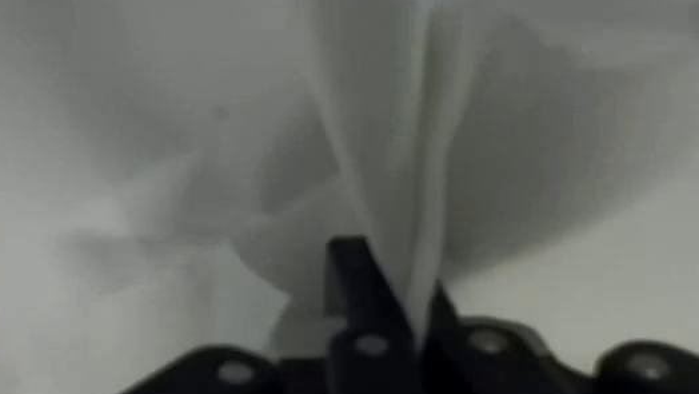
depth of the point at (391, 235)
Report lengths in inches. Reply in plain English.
Looking through the camera, the point at (391, 235) is about 6.2 inches away.
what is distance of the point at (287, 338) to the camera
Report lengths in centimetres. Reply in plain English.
Relative to the camera, the point at (287, 338) sits at a depth of 18.1 centimetres.
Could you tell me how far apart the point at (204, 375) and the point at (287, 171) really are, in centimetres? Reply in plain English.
Taking depth into account, the point at (204, 375) and the point at (287, 171) are 6.6 centimetres apart.
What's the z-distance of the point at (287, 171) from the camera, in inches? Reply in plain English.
The point at (287, 171) has a depth from the camera of 7.0 inches.
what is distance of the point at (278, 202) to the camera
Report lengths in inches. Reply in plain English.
Relative to the camera, the point at (278, 202) sits at a depth of 7.1 inches.
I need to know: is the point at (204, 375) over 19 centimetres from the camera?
No
